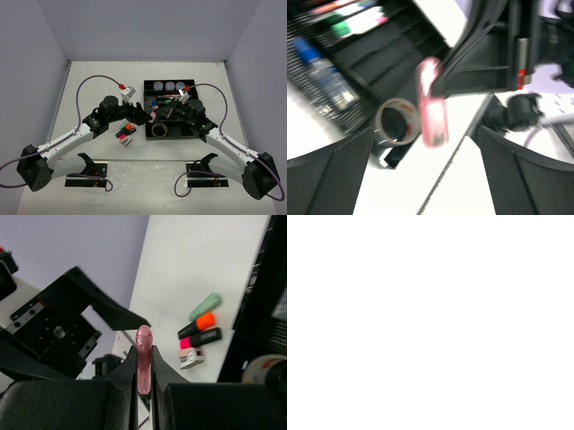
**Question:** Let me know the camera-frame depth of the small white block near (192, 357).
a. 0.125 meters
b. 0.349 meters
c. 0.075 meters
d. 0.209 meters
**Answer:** b.

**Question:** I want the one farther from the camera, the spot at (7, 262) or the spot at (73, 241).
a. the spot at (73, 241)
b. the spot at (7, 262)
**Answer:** a.

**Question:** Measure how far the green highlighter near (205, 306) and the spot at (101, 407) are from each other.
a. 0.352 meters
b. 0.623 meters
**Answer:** a.

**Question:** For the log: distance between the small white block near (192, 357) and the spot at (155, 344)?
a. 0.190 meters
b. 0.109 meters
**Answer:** a.

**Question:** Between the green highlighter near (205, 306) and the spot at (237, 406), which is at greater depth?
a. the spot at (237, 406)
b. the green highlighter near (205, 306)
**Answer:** b.

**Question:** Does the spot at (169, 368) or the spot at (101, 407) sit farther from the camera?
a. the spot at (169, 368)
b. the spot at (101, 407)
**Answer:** a.

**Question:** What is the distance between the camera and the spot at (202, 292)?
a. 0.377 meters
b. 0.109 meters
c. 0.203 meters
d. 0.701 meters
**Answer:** a.

